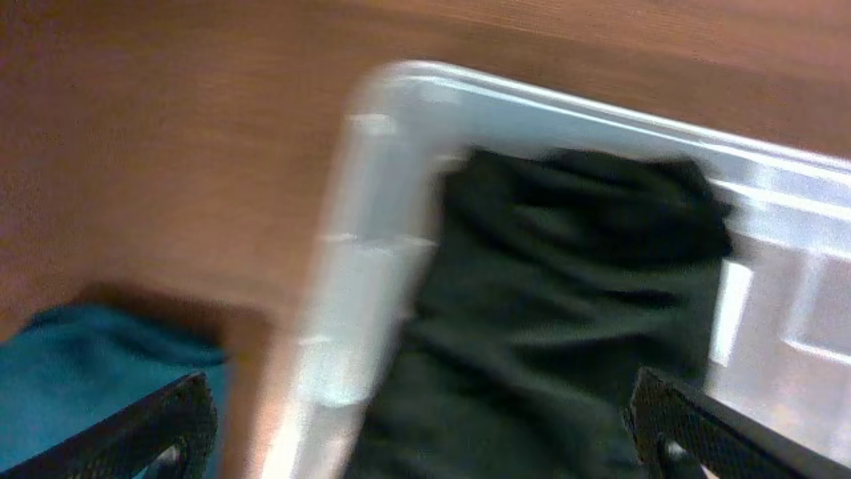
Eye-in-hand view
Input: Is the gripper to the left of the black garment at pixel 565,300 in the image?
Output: yes
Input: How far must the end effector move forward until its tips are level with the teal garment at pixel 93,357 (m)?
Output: approx. 0.176m
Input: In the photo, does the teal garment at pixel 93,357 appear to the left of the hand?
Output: yes
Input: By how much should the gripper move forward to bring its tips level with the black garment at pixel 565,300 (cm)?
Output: approx. 13.5cm
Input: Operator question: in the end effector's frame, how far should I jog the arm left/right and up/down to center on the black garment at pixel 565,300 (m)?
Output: right: 0.079m and down: 0.066m
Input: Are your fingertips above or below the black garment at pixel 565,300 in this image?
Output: below
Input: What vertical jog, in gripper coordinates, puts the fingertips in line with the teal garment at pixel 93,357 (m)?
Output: down: 0.146m
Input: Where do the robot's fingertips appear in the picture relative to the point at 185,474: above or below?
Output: above
